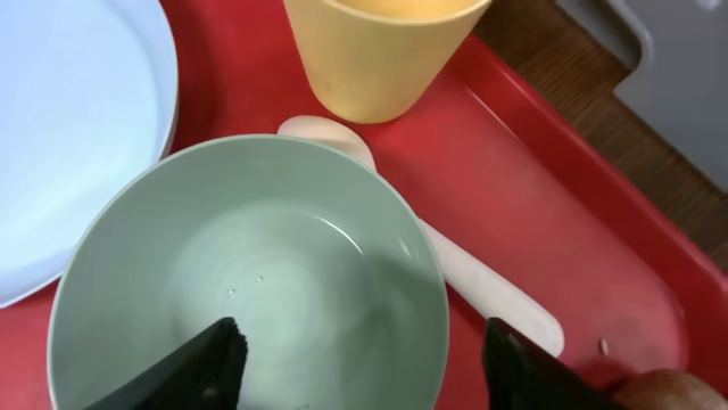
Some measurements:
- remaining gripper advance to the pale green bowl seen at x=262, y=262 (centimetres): 6.0
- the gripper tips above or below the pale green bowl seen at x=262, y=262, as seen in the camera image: below
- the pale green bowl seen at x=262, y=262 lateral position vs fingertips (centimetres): left: 4.3
